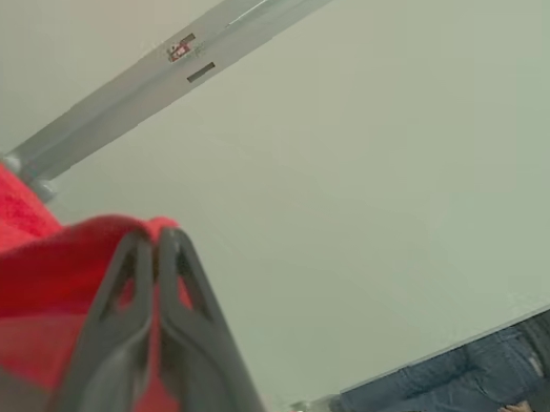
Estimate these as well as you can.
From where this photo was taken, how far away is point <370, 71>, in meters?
0.704m

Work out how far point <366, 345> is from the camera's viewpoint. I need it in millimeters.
1239mm

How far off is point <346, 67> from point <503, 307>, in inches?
32.1in

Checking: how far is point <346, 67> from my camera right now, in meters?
0.686m

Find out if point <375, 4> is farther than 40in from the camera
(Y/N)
N

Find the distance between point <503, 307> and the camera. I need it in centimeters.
127.6cm

